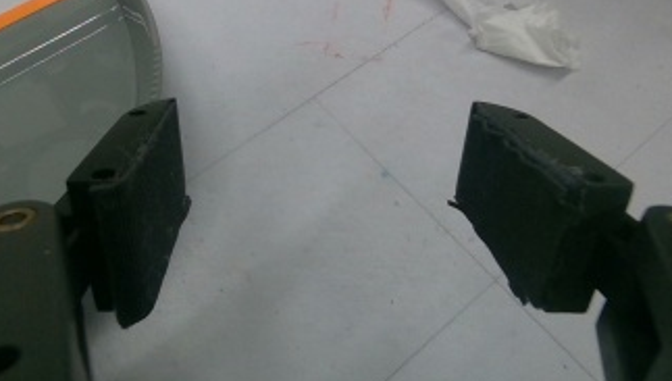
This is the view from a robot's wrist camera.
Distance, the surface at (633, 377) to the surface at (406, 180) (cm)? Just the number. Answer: 10.1
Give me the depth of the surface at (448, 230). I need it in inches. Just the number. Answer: 6.2
